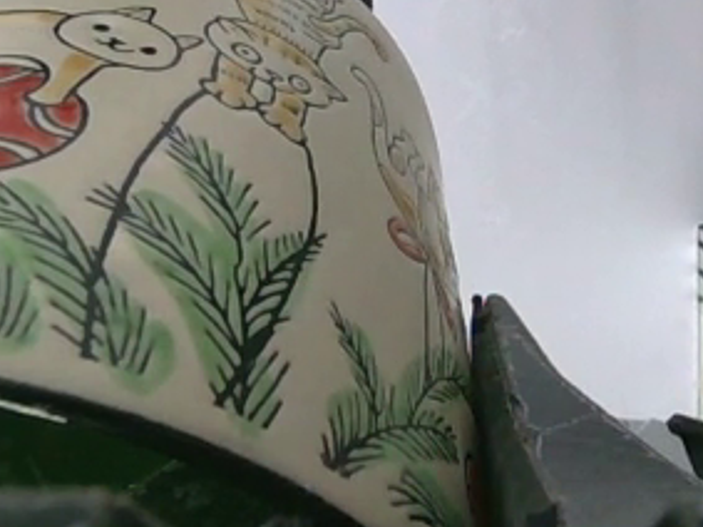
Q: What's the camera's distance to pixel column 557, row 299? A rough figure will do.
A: 931 mm
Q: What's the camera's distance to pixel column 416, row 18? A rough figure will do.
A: 802 mm
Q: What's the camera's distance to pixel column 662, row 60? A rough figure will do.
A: 816 mm
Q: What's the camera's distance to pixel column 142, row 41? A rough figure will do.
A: 108 mm
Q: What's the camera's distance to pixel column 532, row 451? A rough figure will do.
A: 86 mm
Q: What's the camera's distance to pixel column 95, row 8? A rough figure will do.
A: 111 mm
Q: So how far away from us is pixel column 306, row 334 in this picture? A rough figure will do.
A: 90 mm
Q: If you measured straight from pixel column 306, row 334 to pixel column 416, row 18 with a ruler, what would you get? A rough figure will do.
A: 745 mm
